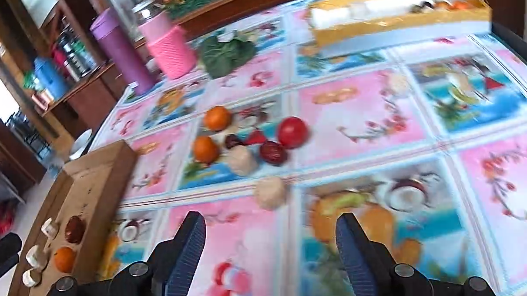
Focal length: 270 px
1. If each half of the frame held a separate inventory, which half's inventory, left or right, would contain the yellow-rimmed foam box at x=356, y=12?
right
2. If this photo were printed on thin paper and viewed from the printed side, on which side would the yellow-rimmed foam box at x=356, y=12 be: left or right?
right
